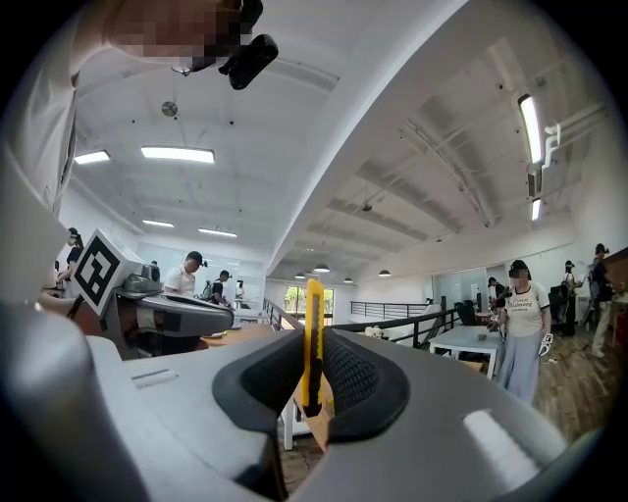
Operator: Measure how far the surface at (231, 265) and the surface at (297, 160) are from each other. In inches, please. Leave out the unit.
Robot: 161.5
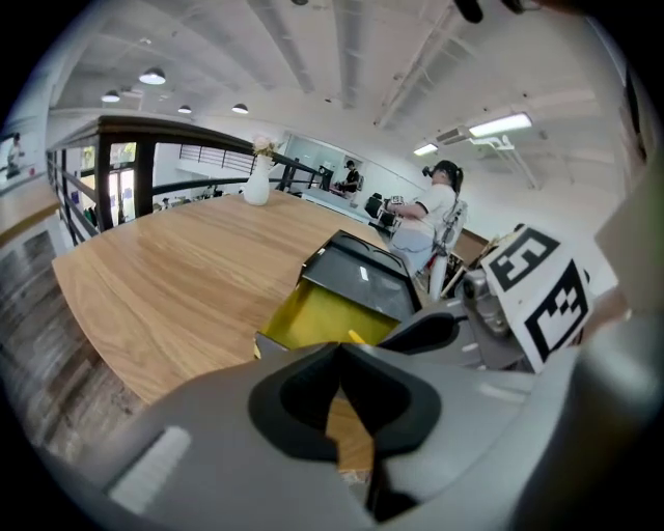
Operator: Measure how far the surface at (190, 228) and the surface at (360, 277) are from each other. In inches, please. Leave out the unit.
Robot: 16.3
